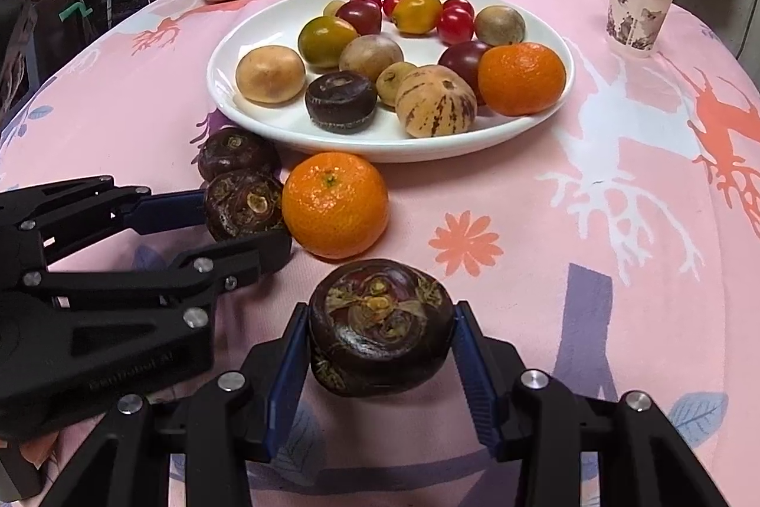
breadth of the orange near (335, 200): 0.045 metres
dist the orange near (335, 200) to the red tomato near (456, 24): 0.194 metres
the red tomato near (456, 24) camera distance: 0.248 metres
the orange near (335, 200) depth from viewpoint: 0.141 metres
